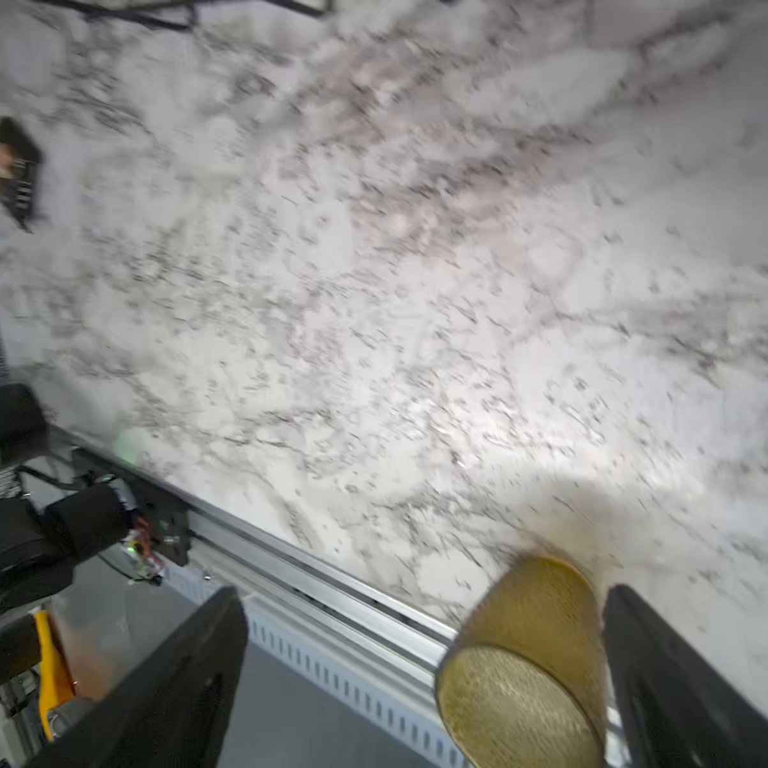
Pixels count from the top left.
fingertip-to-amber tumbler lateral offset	Right by 4.4 centimetres
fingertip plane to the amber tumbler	5.3 centimetres
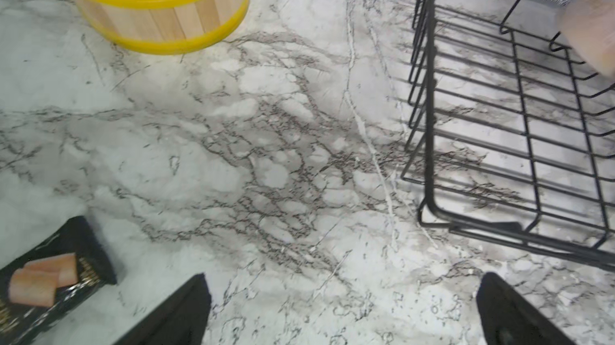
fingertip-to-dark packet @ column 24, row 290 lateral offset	Left by 18.4 centimetres
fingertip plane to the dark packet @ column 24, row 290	4.1 centimetres
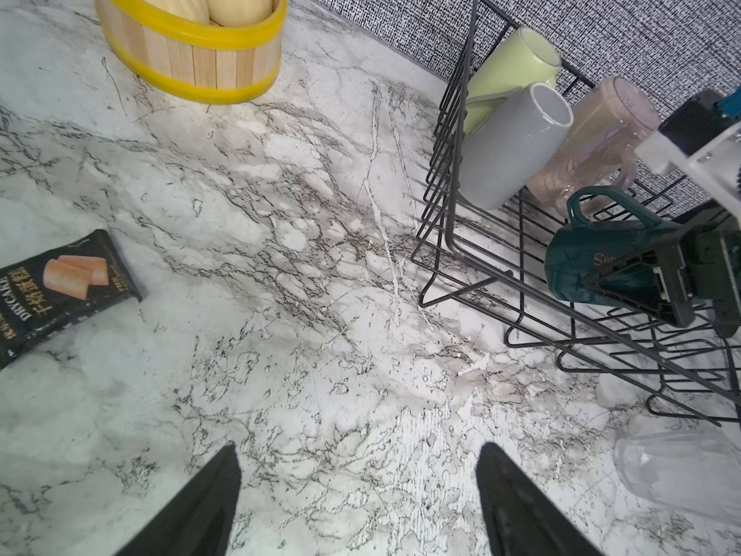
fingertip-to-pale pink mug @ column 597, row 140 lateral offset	Right by 25.9 centimetres
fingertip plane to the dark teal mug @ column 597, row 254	19.1 centimetres
